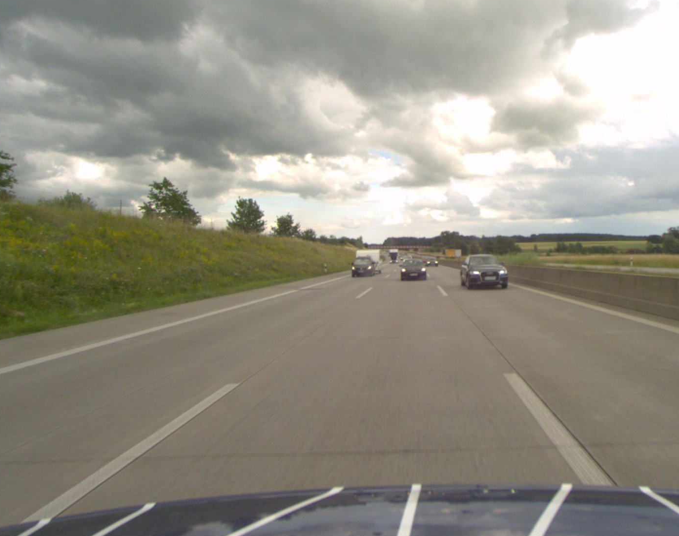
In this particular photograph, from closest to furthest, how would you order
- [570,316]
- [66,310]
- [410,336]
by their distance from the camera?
[410,336]
[570,316]
[66,310]

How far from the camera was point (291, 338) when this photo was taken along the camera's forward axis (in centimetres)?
978

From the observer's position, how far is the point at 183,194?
2119 inches

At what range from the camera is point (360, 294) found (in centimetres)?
2003

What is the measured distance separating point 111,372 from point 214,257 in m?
30.0

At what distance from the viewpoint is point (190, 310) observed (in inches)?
659

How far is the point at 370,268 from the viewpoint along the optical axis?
125 feet

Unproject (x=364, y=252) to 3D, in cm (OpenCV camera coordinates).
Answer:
(291, -157, 4431)

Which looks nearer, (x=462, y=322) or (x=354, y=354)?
(x=354, y=354)

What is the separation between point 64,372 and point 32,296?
10846 millimetres

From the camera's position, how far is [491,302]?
14.6m

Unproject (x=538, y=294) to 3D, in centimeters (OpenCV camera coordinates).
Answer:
(803, 105, 1661)

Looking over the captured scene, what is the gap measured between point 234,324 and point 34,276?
1039 centimetres

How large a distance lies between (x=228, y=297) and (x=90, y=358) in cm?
1282

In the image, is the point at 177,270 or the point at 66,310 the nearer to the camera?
the point at 66,310

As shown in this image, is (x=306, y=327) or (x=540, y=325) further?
(x=306, y=327)

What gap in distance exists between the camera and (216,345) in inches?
372

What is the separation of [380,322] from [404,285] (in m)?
13.9

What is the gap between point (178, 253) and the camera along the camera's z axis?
3283 centimetres

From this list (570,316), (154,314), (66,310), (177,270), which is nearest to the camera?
(570,316)

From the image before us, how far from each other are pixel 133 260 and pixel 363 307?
17.9 m

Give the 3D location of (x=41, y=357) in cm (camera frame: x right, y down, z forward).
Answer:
(-534, 164, 938)

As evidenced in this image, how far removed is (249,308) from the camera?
53.8 ft
